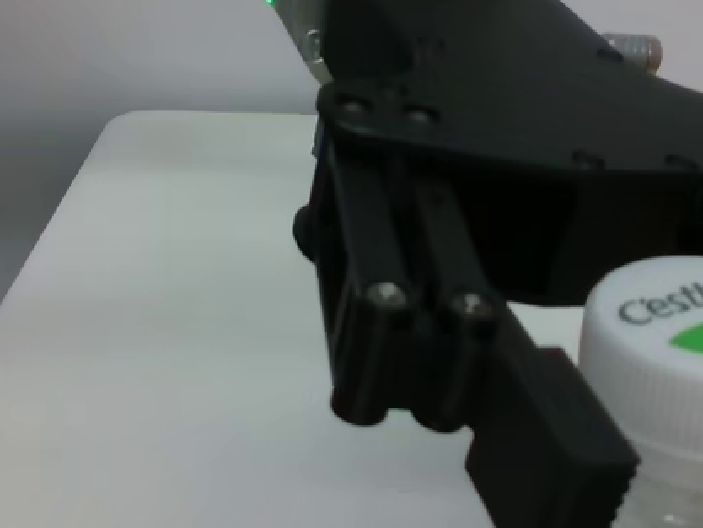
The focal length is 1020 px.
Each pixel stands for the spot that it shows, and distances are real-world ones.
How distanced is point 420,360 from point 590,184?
4.5cm

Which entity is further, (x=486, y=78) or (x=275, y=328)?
(x=275, y=328)

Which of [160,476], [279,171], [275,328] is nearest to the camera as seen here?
[160,476]

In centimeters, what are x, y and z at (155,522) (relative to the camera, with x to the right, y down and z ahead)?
(-7.4, 9.8, 39.2)

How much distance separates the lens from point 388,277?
0.439ft

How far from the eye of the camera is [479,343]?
128 mm

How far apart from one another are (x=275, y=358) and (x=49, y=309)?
0.121 m

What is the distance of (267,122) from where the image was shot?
701 millimetres

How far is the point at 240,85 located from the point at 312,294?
0.232m

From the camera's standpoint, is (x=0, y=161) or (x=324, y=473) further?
(x=0, y=161)

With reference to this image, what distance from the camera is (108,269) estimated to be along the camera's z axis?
1.786 ft

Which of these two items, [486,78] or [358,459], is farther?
[358,459]

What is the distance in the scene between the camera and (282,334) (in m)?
0.494

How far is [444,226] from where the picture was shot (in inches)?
5.64

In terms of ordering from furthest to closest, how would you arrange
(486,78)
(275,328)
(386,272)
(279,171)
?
(279,171)
(275,328)
(486,78)
(386,272)

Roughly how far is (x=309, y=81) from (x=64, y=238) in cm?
21.4

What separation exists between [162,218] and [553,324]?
23.3cm

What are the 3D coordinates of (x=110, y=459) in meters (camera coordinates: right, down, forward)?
(-0.098, 0.080, 0.421)

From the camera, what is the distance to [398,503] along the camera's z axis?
1.312 feet

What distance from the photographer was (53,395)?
0.456 meters

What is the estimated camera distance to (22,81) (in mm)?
707

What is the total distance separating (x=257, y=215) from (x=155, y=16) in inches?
6.92

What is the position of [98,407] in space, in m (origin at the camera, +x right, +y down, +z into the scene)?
(-0.110, 0.063, 0.449)
